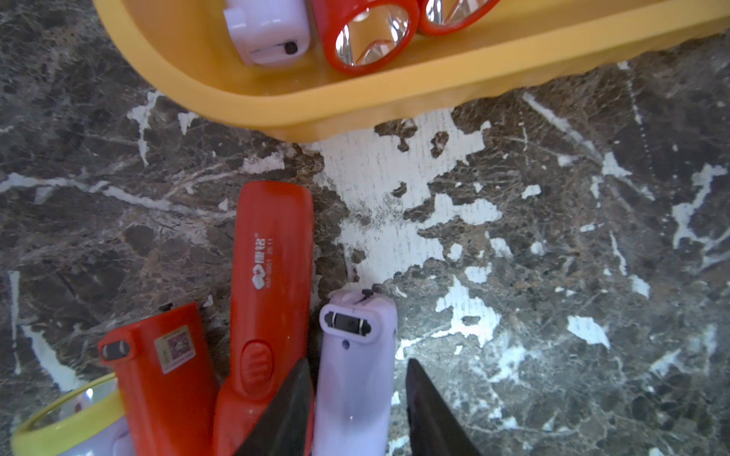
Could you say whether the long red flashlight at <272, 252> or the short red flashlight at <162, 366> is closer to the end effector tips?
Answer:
the long red flashlight
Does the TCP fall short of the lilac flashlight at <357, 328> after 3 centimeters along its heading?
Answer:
no
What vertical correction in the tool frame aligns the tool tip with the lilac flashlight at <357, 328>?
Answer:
0.3 centimeters up
